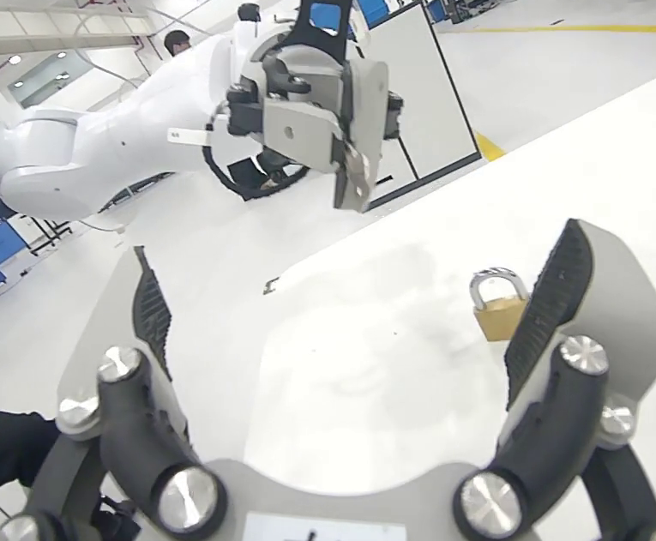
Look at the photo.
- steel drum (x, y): Not in frame.
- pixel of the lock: (498,314)
